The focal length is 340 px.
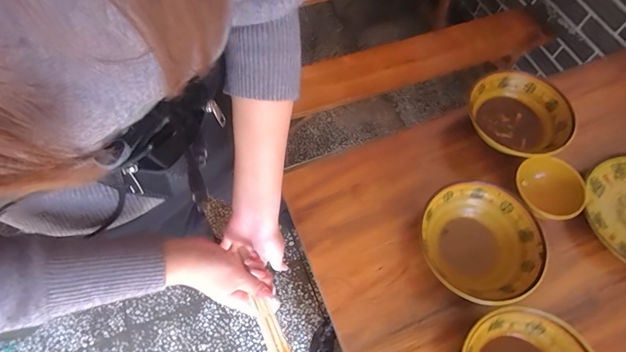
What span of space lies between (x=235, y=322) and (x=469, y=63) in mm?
1240

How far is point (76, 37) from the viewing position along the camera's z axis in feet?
0.62

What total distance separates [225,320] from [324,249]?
812 millimetres

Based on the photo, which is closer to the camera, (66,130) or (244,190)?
(66,130)

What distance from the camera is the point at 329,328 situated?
3.237ft

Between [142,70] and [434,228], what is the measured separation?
0.48m

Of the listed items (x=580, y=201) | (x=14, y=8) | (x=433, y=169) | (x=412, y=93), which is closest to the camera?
(x=14, y=8)

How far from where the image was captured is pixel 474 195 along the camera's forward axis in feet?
1.83

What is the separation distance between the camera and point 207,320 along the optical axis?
1209mm

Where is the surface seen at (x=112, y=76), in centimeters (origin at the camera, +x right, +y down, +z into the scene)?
(-12.6, -6.3, 21.5)

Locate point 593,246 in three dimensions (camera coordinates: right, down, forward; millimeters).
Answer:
(492, 123, 589)

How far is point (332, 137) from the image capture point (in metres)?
1.53

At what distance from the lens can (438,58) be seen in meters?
1.21

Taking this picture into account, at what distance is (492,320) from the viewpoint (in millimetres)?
468

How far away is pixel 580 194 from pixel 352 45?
1481mm

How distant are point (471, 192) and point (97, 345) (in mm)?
1311

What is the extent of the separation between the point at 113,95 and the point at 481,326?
0.51 meters

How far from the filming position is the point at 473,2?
63.92 inches

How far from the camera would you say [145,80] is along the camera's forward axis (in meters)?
0.23

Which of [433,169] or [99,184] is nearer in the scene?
[99,184]

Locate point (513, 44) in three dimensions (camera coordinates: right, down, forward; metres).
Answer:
(0.688, -0.451, 1.161)

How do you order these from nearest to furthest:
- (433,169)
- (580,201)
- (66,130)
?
(66,130) → (580,201) → (433,169)

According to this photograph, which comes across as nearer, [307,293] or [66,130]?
[66,130]
